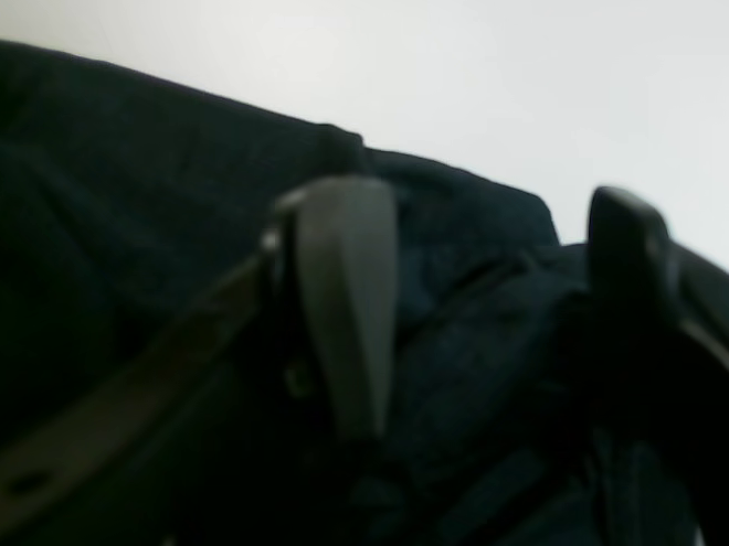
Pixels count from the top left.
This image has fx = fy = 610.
> For this image, determine the depth of the surface at (591, 159). [cm] Answer in a sentence.
The surface at (591, 159) appears at a camera distance of 19.7cm.
> How far into the scene is the surface at (632, 256), counting from the camera (cm)? Answer in a sentence.
Along the camera's viewing axis, the surface at (632, 256) is 8.4cm out.
> The surface at (350, 81) or the surface at (368, 524), which one's closer? Answer in a sentence.
The nearer to the camera, of the surface at (368, 524) and the surface at (350, 81), is the surface at (368, 524).
> dist the surface at (591, 159) to the surface at (368, 524) (cm)? Answer in a sentence.
In the real scene, the surface at (591, 159) and the surface at (368, 524) are separated by 13.5cm, point to point.
> Are the camera and the surface at (517, 117) more than 9cm apart? Return a boolean.
True
> How far away does the surface at (199, 40) sit from the point where this was shot (cm)? Answer in a sentence.
The range from the camera to the surface at (199, 40) is 22.8cm.
> Give the depth of the surface at (614, 55) relative to the camera. [cm] Answer in a sentence.
Relative to the camera, the surface at (614, 55) sits at a depth of 20.3cm.
> What is the distance between the surface at (199, 40) and the surface at (614, 55), measured point to point (cm)? Answer in a sentence.
From the surface at (199, 40) to the surface at (614, 55) it is 14.7cm.
